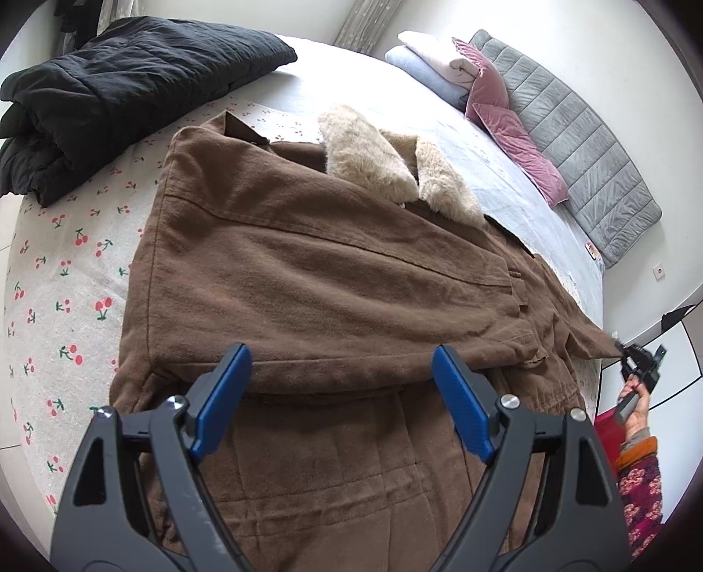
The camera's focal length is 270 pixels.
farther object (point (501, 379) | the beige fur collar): the beige fur collar
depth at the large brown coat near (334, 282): 19.5 cm
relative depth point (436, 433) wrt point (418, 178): -15.6 cm
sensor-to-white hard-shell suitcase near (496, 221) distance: can't see any white hard-shell suitcase
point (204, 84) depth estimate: 23.5 cm
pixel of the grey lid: grey lid not visible
